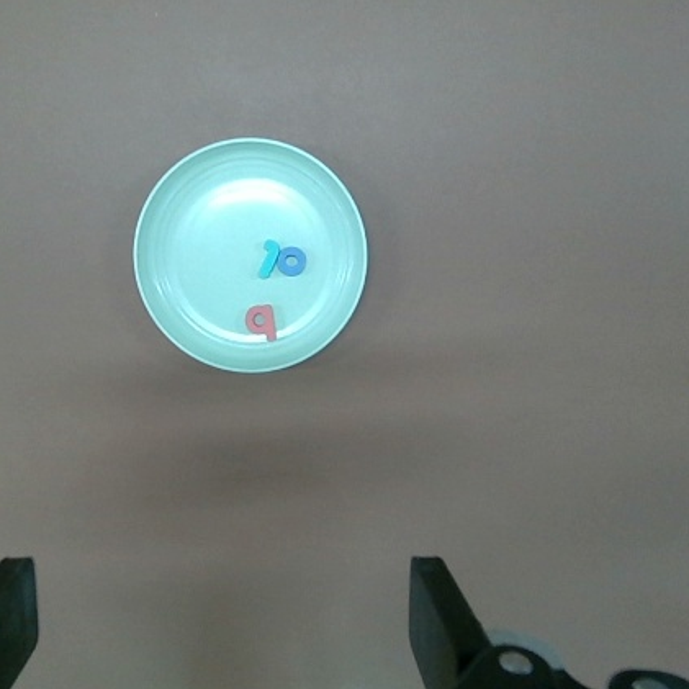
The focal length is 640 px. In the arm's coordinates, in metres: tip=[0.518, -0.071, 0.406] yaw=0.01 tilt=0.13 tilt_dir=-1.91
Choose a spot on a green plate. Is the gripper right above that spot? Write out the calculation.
Green plate: at (251, 234)
Going straight down, the gripper lands at: (274, 305)
Offset right in the picture: about -0.019 m
Offset up in the picture: about 0.062 m
Picture right, in the arm's axes = (cos(yaw), sin(yaw)) = (cos(0.01), sin(0.01)) = (1.000, 0.010)
Picture up, in the arm's axes = (-sin(yaw), cos(yaw)) = (-0.010, 1.000)
Move = offset right * picture right + offset up * picture up = -0.019 * (1.000, 0.010) + 0.062 * (-0.010, 1.000) = (-0.020, 0.062) m
Goal = tip + move = (0.518, -0.071) + (-0.020, 0.062) = (0.498, -0.009) m
Distance to move = sqrt((-0.020)^2 + 0.062^2) = 0.065 m
Lined up (within 0.02 m)? 0.065 >= 0.02, so no
